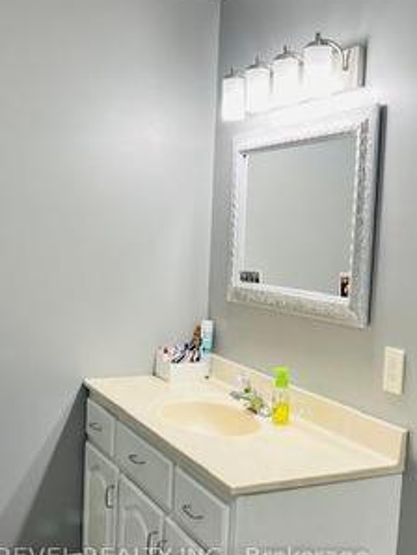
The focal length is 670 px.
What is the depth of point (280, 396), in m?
2.244
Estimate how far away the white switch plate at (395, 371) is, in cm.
188.7
